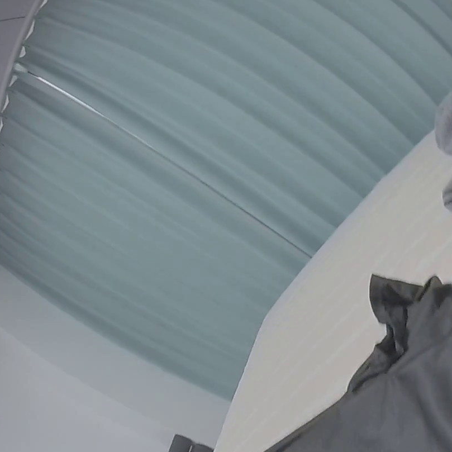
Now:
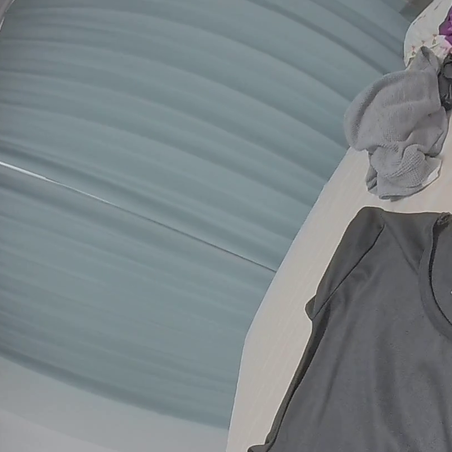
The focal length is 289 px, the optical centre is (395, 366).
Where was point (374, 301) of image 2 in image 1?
[439, 378]
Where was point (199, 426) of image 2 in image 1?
[200, 391]
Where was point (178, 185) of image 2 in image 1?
[226, 145]
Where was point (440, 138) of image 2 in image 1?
out of view
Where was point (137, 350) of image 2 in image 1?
[152, 303]
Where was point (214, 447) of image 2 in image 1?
[212, 416]
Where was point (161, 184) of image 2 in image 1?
[209, 140]
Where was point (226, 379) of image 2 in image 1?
[236, 351]
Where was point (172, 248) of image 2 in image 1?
[207, 209]
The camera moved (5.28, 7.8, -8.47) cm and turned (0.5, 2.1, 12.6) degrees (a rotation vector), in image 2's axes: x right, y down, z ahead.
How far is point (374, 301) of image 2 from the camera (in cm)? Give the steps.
Same point in image 1: (439, 378)
Lens distortion: small
With the camera's turn undone = (439, 378) rotated by (-0.5, -2.1, -12.6) degrees = (430, 372)
Parallax in y = 372 − 301 = 71 px
Pixels from centre = 372 − 366 = 6 px
Depth = (focal length × move down − pixels from centre × move ahead) / parallax = (289 × 7.8 − 6 × (-8.47)) / 71 = (2254.2 − (-50.82)) / 71 = 2305.02 / 71 = 32.5 cm
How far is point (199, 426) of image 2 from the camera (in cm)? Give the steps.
Same point in image 1: (200, 391)
Lens distortion: too large to triangulate
Estimated depth ≈ 223.6 cm
